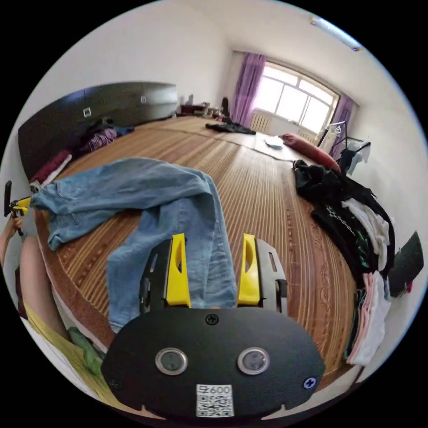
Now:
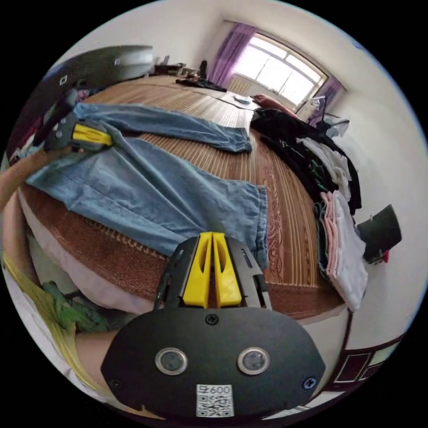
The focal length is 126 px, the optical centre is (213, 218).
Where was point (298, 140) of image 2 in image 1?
[343, 204]
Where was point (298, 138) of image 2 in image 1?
[343, 202]
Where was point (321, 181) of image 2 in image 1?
[365, 257]
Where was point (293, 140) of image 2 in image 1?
[339, 205]
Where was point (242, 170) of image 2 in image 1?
[302, 280]
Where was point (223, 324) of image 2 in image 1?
on the gripper
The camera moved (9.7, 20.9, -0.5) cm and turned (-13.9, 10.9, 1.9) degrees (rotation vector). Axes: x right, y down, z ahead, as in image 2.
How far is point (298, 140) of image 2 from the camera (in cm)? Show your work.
In image 1: (343, 204)
Lens distortion: too large to triangulate
Depth ≈ 48.6 cm
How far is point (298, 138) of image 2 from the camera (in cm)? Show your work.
In image 1: (343, 202)
Lens distortion: too large to triangulate
Depth ≈ 48.7 cm
